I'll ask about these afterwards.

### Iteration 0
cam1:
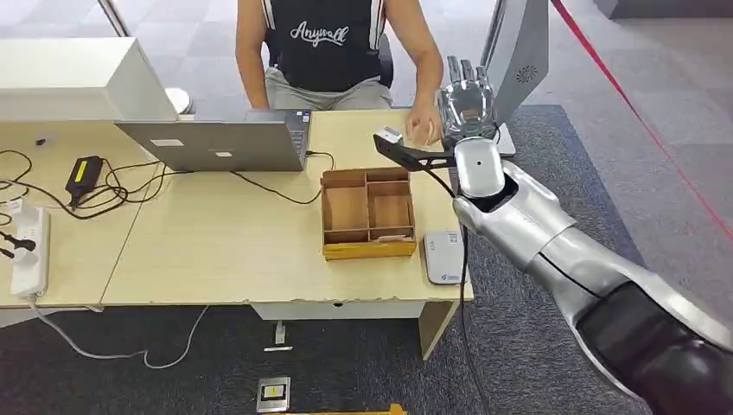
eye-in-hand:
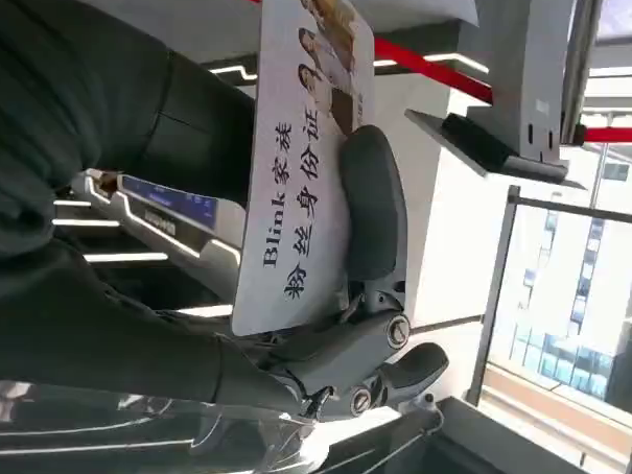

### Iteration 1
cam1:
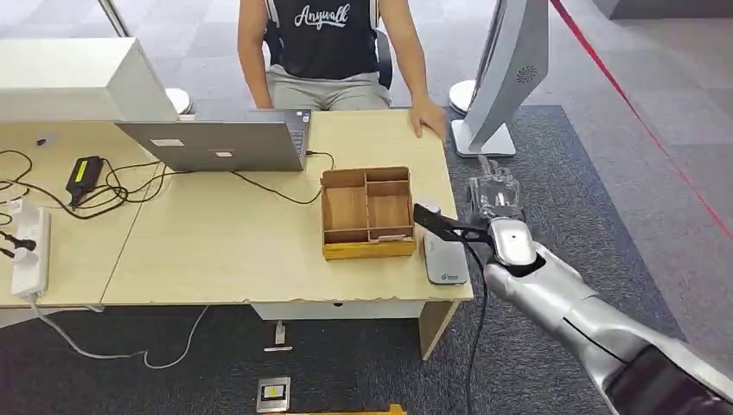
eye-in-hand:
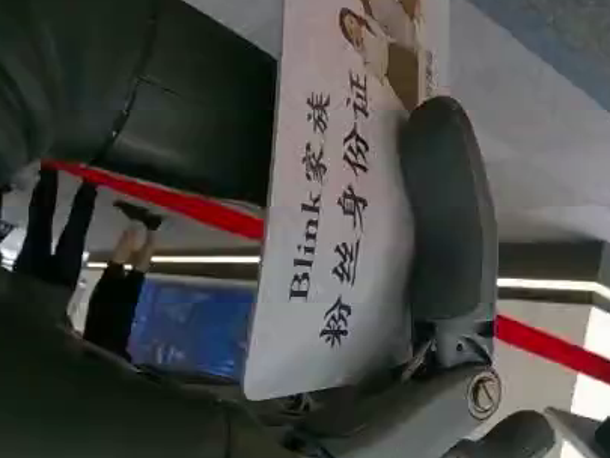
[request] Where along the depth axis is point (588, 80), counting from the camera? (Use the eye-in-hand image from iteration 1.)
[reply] Around 1.75m
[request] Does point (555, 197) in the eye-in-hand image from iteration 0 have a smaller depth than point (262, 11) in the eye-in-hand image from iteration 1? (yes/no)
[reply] No
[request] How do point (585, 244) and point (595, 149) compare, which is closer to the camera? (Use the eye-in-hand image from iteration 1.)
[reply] Point (595, 149)
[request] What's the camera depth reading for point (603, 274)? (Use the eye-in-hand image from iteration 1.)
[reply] Around 3.11m
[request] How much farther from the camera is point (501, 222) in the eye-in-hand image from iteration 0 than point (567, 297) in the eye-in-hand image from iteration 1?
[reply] 0.57m
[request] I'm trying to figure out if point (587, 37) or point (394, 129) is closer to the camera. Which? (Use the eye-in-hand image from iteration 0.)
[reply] Point (587, 37)
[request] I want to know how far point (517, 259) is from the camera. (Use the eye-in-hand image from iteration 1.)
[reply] Around 3.62m
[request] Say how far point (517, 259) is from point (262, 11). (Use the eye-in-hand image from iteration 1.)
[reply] Around 2.22m
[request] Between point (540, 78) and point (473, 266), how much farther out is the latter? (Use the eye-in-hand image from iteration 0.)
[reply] Around 2.53m
